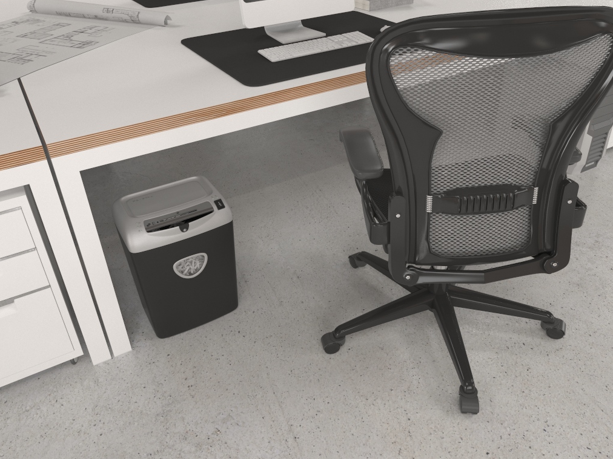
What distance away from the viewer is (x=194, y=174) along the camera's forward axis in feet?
9.22

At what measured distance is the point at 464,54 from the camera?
107 cm

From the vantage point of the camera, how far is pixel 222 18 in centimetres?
243

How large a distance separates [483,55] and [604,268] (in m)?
1.35

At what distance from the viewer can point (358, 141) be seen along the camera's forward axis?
1.49 metres

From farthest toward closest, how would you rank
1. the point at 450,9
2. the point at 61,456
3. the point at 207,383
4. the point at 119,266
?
the point at 450,9, the point at 119,266, the point at 207,383, the point at 61,456

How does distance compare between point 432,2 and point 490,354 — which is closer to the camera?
point 490,354

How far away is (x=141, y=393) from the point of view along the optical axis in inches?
65.3

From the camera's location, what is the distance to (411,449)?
1473 mm

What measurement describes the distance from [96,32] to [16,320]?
53.3 inches

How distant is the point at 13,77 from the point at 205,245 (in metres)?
0.90

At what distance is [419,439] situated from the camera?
4.91 feet

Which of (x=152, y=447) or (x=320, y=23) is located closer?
(x=152, y=447)

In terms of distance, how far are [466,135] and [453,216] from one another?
0.22m

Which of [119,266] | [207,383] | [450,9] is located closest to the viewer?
[207,383]

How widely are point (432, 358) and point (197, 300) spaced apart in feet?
2.58

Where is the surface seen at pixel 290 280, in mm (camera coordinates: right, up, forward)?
(-62, -194, 2070)

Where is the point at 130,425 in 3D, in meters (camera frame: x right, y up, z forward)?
(-0.50, -0.56, 1.57)

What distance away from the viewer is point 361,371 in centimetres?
170

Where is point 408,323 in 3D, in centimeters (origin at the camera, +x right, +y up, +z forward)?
(35, -32, 186)

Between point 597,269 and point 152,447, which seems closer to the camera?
point 152,447

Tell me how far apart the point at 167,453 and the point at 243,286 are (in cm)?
69

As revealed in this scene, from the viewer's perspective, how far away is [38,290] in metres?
1.53
